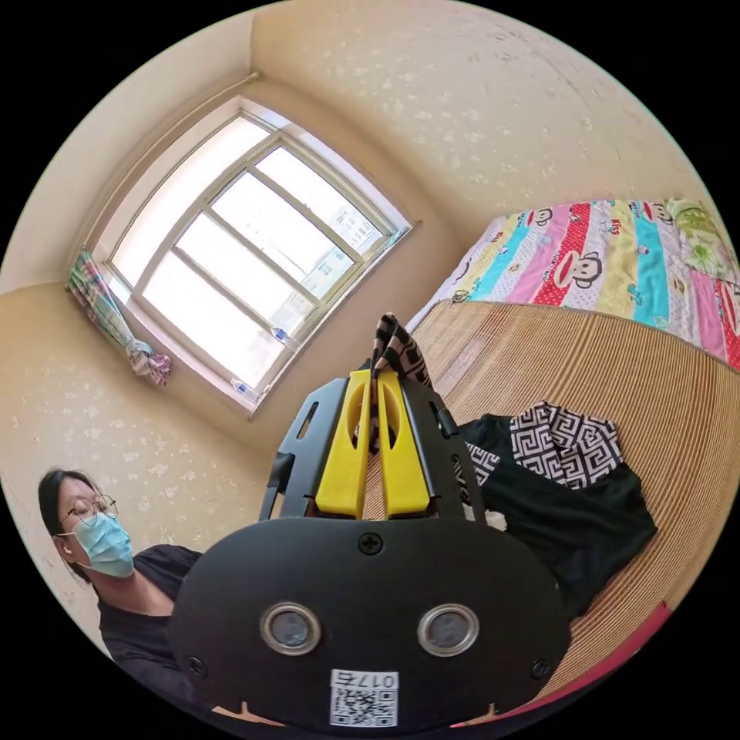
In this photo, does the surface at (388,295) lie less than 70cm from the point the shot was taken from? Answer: nope
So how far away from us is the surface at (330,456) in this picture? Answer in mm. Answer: I'd estimate 73mm.
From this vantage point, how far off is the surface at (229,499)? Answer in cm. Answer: Around 105.7cm.
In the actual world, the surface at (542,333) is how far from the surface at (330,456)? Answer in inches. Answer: Around 25.5in.
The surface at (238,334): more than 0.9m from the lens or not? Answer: yep
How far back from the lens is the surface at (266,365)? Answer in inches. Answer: Maybe 63.9in.
